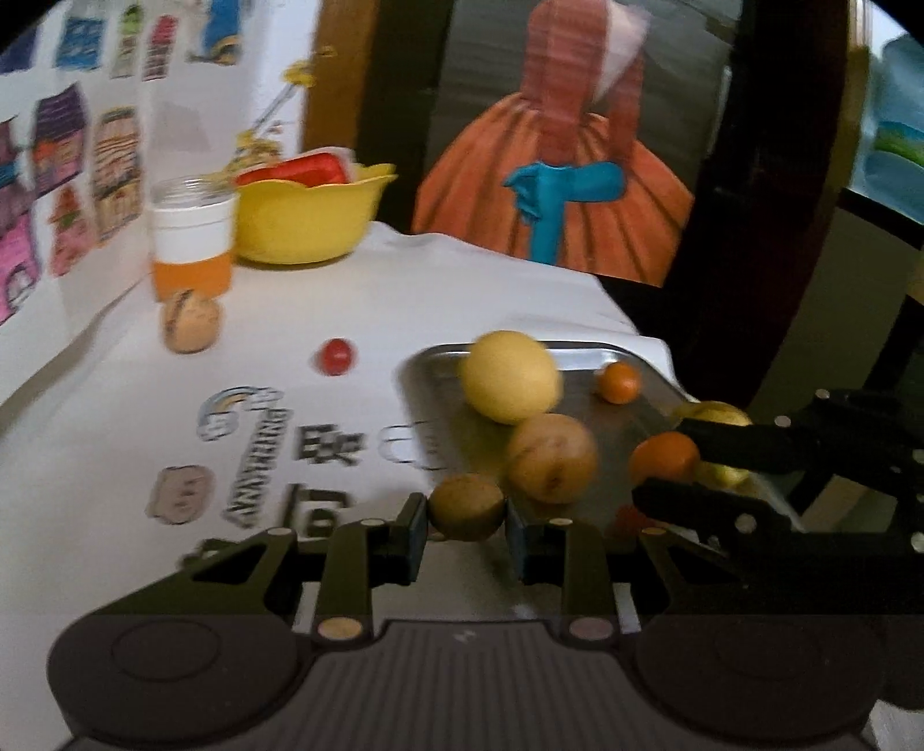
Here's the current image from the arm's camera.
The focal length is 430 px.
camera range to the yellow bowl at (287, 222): 14.0 inches
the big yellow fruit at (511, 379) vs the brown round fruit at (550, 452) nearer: the brown round fruit
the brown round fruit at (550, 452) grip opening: 1.8 inches
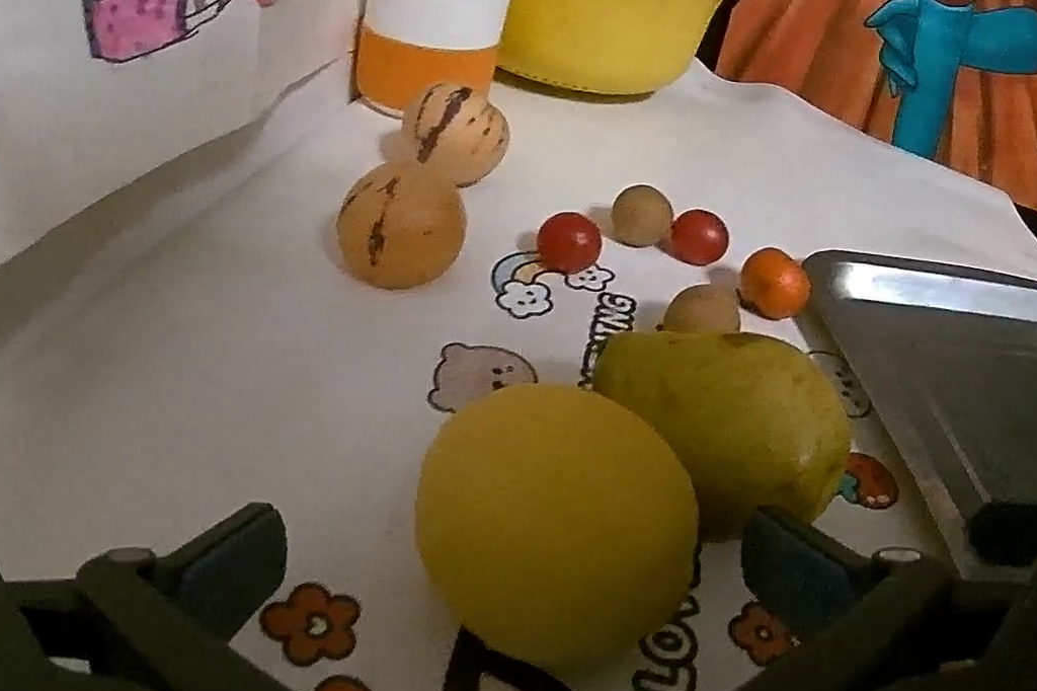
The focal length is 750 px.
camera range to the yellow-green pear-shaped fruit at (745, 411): 6.7 inches
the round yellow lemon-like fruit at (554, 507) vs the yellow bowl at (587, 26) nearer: the round yellow lemon-like fruit
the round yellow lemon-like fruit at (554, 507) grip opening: 2.1 inches
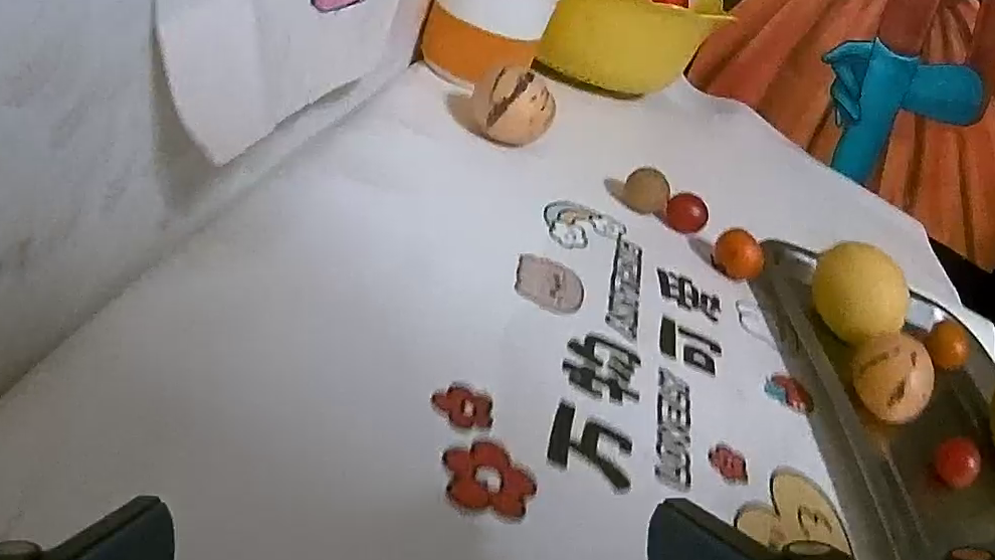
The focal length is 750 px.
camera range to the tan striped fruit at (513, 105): 15.9 inches
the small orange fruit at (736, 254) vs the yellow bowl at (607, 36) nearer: the small orange fruit
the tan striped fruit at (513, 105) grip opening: 1.9 inches
